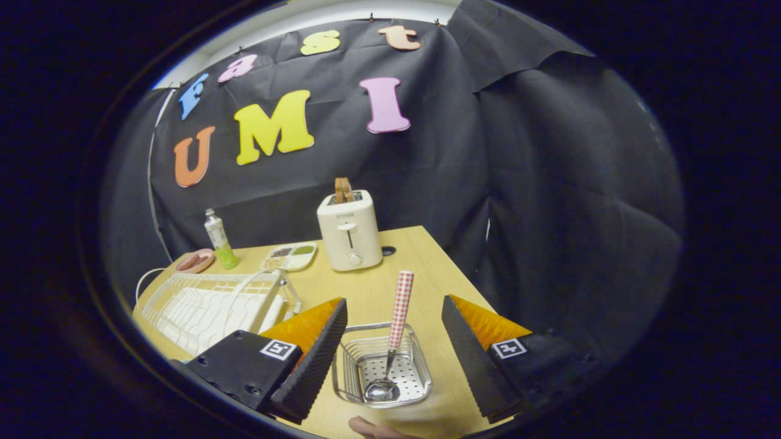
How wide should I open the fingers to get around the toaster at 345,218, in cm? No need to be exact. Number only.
12
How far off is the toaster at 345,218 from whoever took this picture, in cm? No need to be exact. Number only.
38
